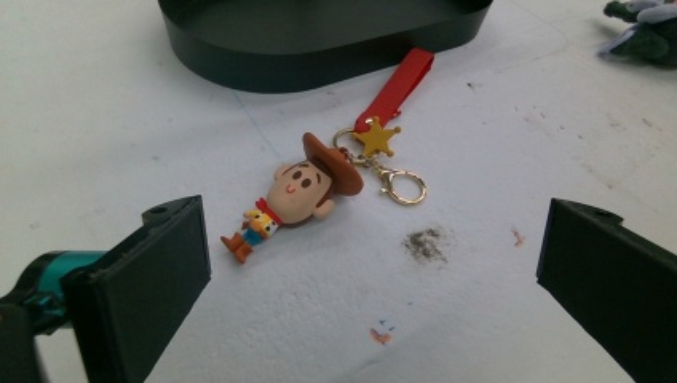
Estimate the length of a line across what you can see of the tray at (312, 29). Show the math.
Real size ≈ 23.3 cm
Opposite edges: (171, 46), (459, 46)
Apparent size = 459 − 171 = 288 px
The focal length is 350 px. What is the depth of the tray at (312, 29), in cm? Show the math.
Depth = focal length × real size ÷ apparent size = 350 × 23.3 ÷ 288 = 28.3 cm
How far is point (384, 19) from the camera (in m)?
0.319
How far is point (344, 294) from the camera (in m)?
0.160
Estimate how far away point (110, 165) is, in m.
0.185
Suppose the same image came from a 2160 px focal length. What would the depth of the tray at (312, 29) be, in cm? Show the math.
Depth = focal length × real size ÷ apparent size = 2160 × 23.3 ÷ 288 = 174.8 cm
